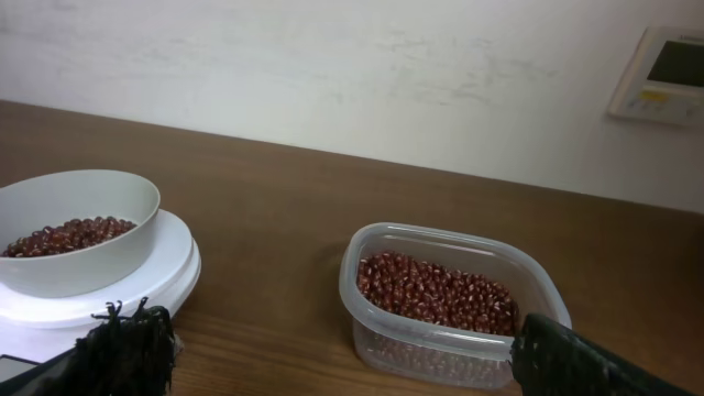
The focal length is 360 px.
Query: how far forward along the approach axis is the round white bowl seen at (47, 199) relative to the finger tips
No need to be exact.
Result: 19 cm
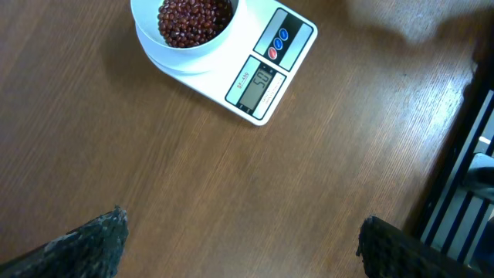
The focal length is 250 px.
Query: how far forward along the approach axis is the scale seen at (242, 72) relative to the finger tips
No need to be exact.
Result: 26 cm
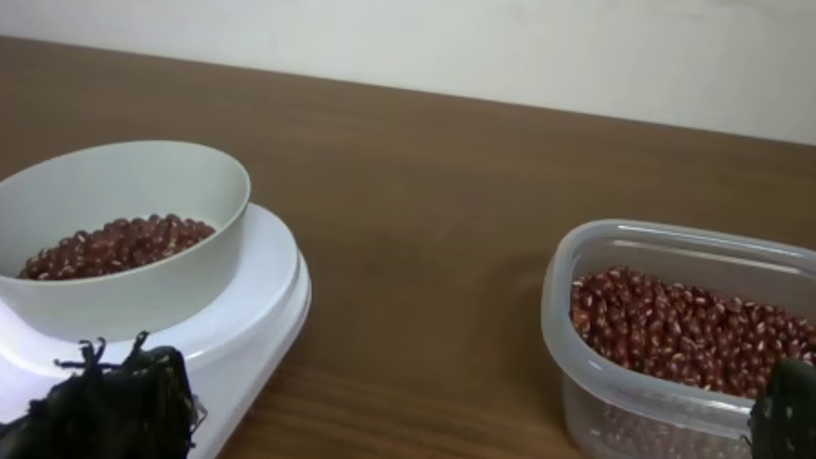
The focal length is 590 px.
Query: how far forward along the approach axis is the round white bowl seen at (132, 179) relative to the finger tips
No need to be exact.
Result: 22 cm
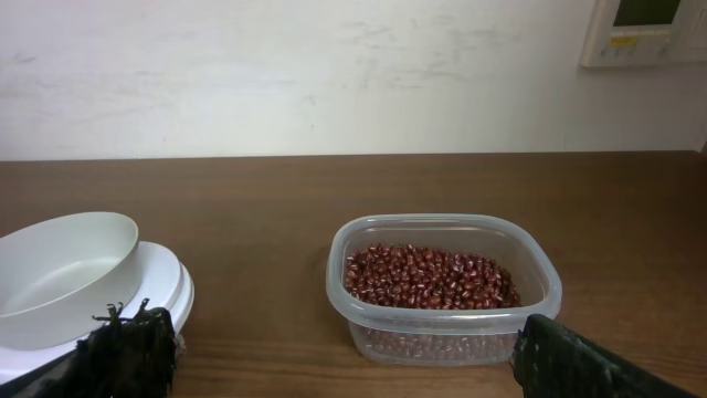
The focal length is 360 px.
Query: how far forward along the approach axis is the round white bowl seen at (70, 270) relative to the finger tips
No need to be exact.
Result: 18 cm
